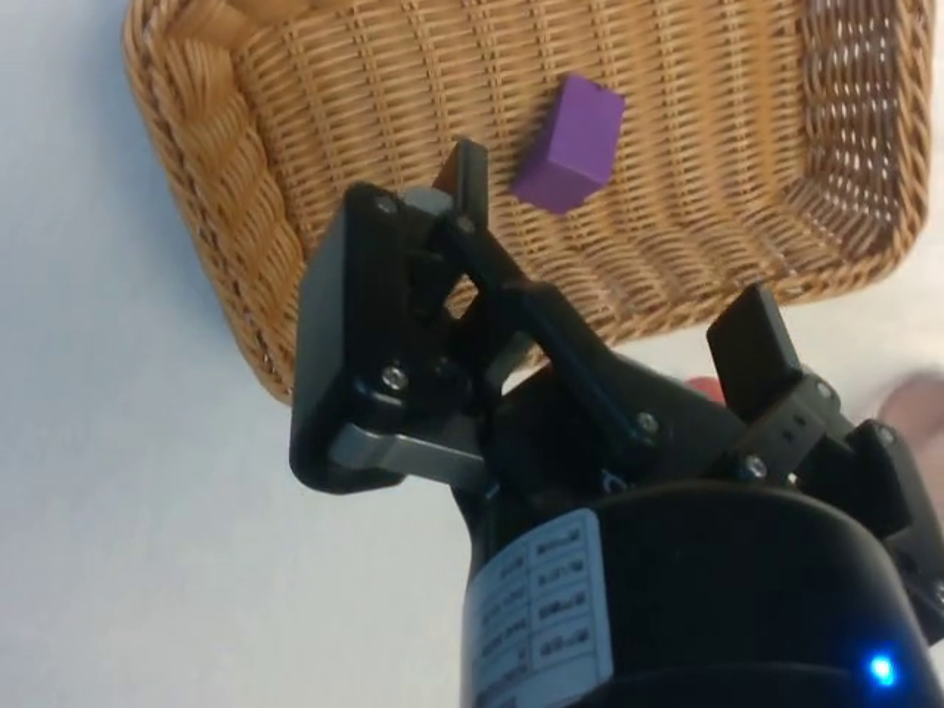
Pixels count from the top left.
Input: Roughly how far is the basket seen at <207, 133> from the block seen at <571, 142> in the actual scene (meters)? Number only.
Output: 0.15
